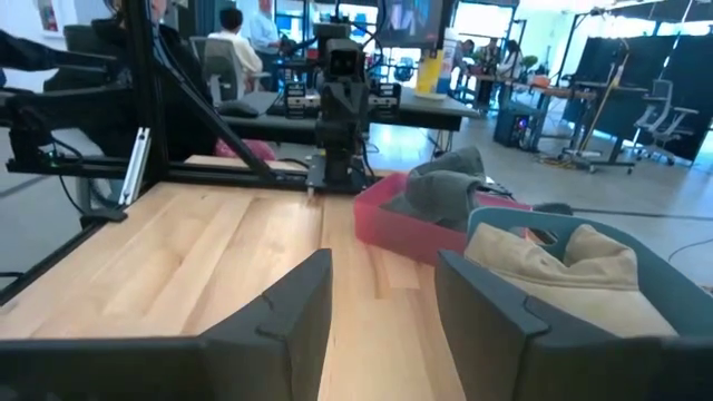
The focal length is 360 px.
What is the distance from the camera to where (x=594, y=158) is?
13.473ft

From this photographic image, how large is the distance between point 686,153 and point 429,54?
4742mm

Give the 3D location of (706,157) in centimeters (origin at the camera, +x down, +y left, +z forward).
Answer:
(-53.1, -417.5, 423.2)

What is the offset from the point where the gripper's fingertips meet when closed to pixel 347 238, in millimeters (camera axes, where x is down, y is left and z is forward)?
(39, 21, 468)

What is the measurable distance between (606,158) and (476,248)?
4.746m

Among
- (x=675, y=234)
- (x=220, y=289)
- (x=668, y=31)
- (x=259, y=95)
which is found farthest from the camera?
(x=668, y=31)

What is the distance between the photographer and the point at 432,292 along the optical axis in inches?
18.59

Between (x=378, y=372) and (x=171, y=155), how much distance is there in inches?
26.70

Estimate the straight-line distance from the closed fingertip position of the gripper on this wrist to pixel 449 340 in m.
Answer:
0.027

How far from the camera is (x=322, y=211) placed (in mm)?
664

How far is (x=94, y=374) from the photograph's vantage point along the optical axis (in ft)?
0.114

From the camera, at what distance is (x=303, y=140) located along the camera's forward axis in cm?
102.0

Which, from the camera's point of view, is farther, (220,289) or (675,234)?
(675,234)

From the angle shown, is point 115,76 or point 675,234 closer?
point 115,76

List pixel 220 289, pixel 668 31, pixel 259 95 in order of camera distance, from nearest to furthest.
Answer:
pixel 220 289 → pixel 259 95 → pixel 668 31

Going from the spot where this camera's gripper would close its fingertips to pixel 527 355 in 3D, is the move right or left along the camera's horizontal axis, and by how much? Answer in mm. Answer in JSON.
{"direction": "right", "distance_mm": 19}

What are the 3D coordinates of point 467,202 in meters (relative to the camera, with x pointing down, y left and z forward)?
(-0.001, -0.150, 0.477)

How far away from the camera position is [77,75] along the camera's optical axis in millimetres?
722

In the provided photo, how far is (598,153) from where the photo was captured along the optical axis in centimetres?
418.0

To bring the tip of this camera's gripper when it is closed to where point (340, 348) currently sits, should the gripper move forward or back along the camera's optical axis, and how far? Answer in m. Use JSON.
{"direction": "forward", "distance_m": 0.263}

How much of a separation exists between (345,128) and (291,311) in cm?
64.1

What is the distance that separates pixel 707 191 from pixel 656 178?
426mm

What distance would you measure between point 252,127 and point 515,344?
1008mm

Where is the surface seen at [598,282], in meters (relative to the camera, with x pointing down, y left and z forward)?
(0.069, -0.211, 0.308)

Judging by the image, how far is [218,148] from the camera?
0.871m

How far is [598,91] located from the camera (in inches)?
158.93

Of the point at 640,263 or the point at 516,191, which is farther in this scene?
the point at 516,191
